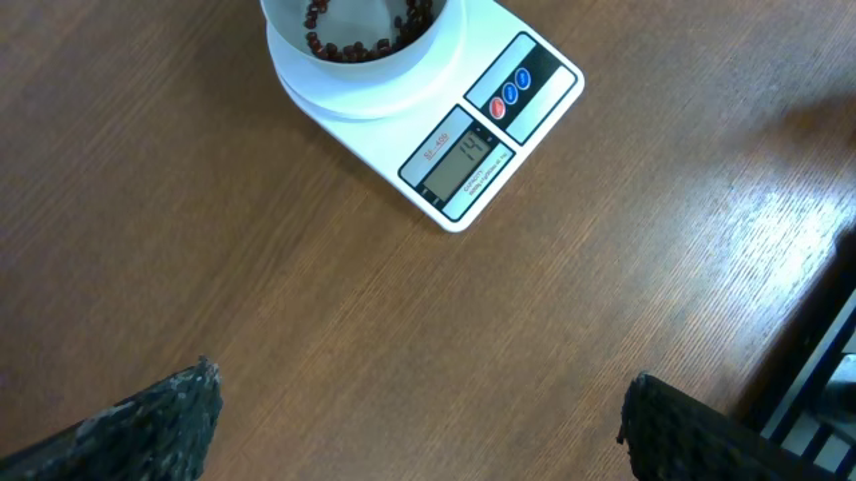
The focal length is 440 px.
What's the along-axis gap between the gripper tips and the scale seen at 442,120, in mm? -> ~246 millimetres
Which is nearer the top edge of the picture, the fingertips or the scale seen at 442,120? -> the scale seen at 442,120
